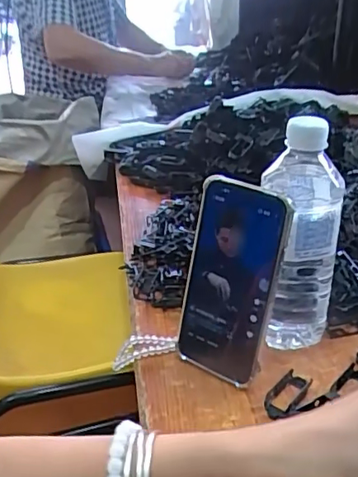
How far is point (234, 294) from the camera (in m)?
0.44
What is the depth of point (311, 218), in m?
0.43
